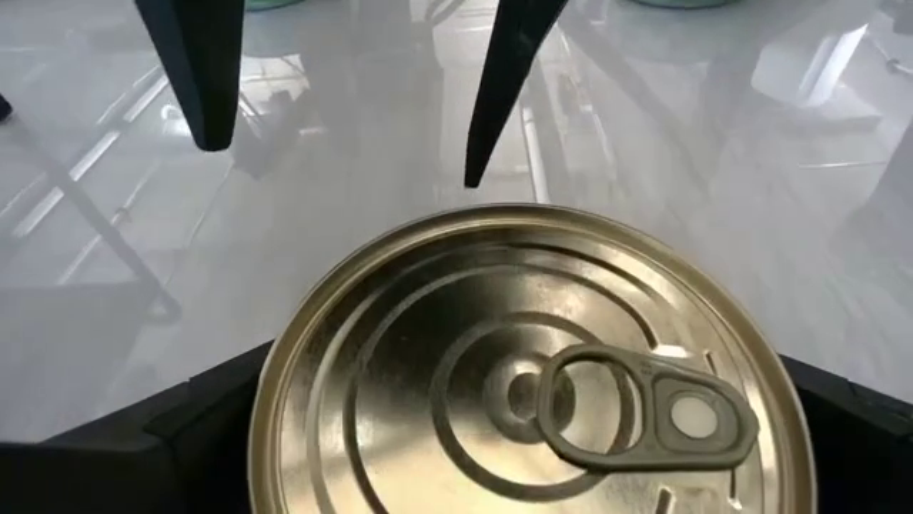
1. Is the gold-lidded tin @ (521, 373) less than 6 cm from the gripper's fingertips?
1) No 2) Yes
2) Yes
